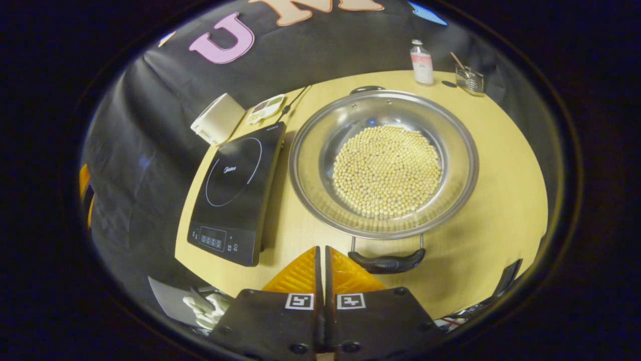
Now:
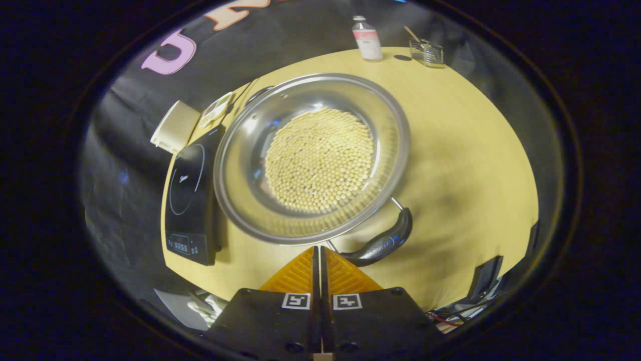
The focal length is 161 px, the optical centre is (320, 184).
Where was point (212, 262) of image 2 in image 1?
[254, 264]
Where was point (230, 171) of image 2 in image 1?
[304, 167]
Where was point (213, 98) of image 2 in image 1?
[262, 97]
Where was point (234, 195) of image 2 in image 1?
[310, 192]
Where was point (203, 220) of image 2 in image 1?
[254, 216]
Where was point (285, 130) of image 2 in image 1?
[356, 138]
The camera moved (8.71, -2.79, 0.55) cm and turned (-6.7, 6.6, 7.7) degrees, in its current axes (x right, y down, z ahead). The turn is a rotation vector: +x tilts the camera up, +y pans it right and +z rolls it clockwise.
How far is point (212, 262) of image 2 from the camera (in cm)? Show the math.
Same point in image 1: (254, 264)
Lens distortion: too large to triangulate
Depth by eye ~ 20.8 cm
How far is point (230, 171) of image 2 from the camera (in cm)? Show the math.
Same point in image 1: (304, 167)
Lens distortion: too large to triangulate
Depth by eye ~ 23.2 cm
